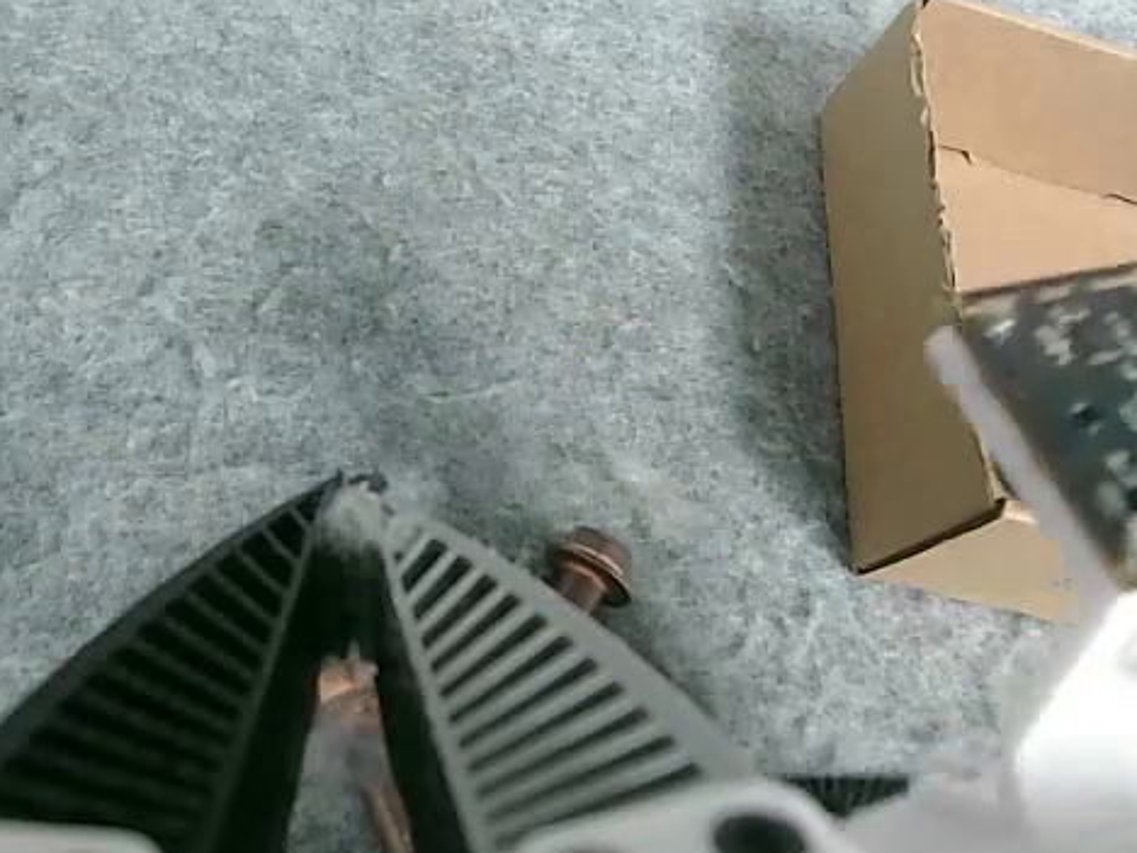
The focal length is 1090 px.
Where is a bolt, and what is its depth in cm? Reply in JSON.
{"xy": [589, 562], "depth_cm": 23.5}
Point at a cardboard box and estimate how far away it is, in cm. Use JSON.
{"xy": [1004, 149], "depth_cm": 33.2}
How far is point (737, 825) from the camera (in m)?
0.07
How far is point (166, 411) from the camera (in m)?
0.24
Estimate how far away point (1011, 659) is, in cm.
26.0
